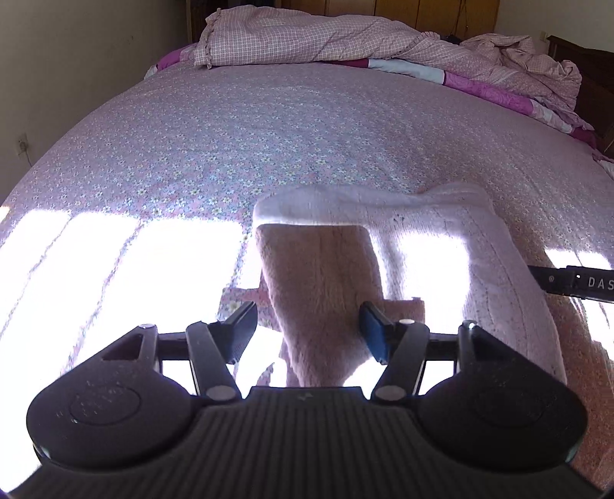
Tell me the distance from the viewpoint to point 439,25. I need it in millimetres. Number only. 1893
What's the camera depth reading for point 151,81 (millimetres)? Number only. 649
Estimate the distance between the camera and point 213,42. I need it in millimetres. Number only. 675
Is point 479,163 further away from the camera than point 77,319? Answer yes or no. yes
How far away from the viewer does point 426,150 sit (millimetres)? Number only. 434
